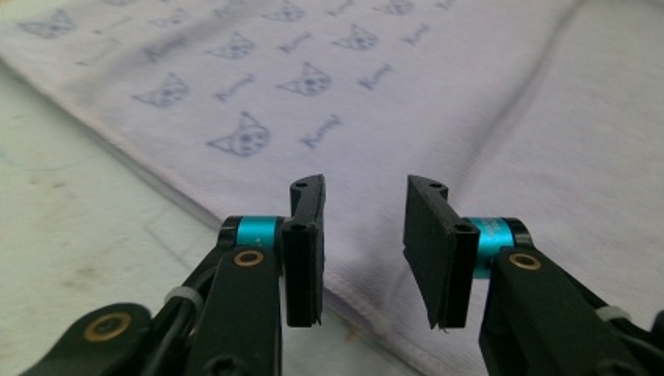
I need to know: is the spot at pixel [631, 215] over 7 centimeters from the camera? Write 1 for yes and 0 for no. 1
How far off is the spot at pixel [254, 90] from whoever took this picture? 20.2 centimeters
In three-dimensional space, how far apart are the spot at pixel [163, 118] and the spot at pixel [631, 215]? 23.4 centimeters
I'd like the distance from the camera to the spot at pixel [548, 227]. 14.5 centimeters
